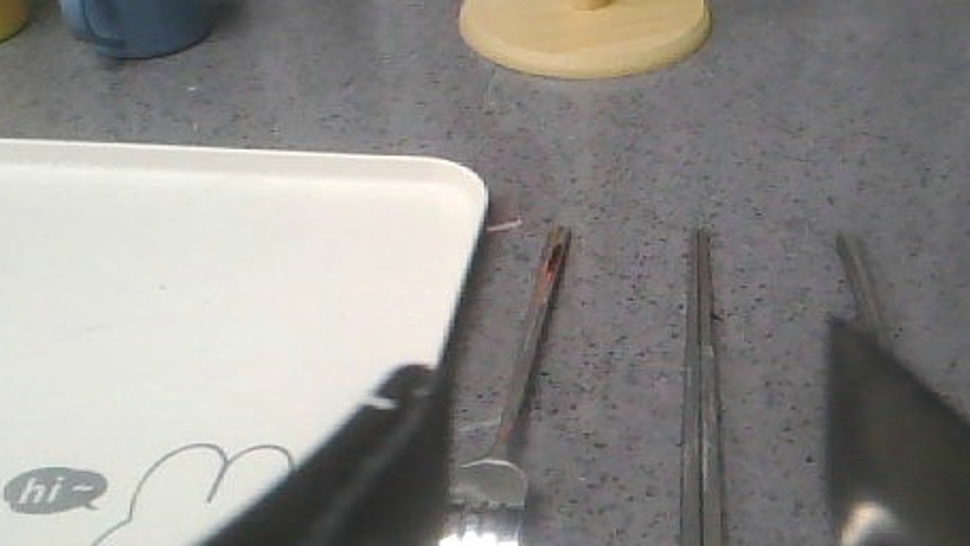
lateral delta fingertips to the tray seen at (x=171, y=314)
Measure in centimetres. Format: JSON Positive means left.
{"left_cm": 17.9}
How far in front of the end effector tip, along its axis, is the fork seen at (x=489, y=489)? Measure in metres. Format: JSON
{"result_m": 0.181}
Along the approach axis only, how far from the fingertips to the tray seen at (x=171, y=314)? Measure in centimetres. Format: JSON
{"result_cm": 26.0}
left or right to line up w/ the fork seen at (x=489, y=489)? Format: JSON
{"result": "left"}
